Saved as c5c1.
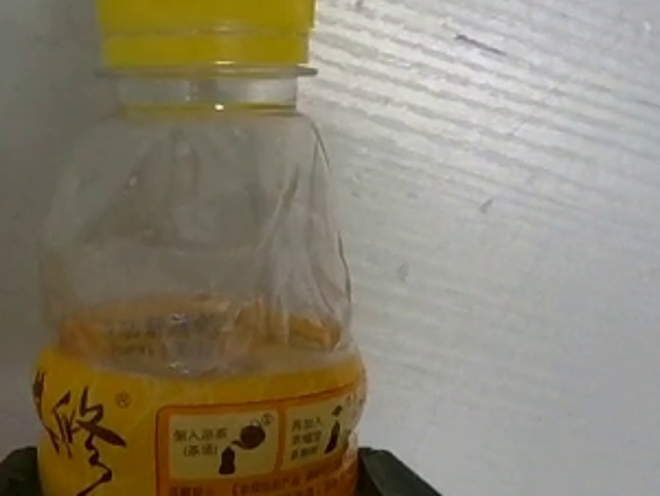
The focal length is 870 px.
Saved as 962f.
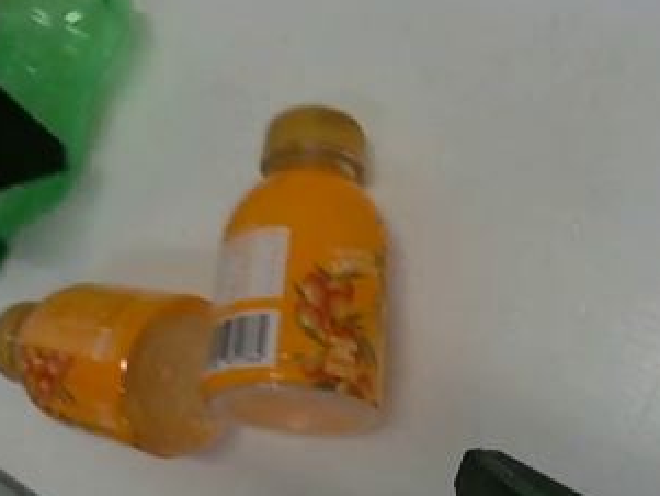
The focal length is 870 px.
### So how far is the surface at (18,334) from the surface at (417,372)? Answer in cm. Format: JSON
{"estimate_cm": 16.3}

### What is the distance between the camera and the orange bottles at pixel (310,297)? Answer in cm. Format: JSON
{"estimate_cm": 28.4}

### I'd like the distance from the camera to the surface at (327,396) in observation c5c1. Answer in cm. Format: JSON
{"estimate_cm": 12.4}

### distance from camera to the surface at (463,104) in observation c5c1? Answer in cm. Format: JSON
{"estimate_cm": 16.4}

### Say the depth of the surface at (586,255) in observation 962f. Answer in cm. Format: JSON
{"estimate_cm": 31.6}

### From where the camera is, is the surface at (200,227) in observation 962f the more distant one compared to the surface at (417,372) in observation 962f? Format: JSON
{"estimate": true}

